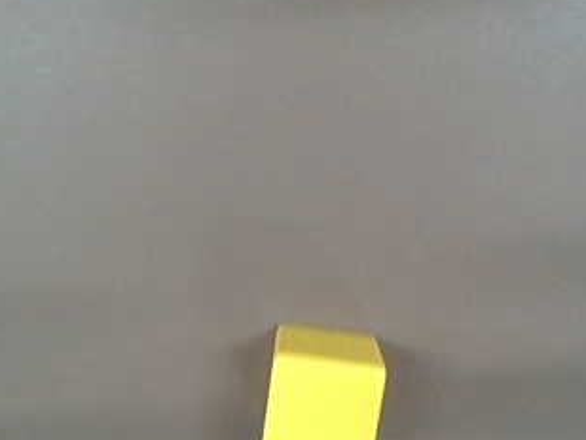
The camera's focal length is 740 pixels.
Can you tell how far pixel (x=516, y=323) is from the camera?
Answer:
about 360 mm
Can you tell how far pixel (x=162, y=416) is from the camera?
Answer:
about 369 mm
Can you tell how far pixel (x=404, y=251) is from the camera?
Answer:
about 356 mm
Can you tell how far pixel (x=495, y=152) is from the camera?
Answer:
about 348 mm
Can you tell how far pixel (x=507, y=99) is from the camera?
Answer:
about 345 mm
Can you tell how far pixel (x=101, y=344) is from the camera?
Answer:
about 364 mm
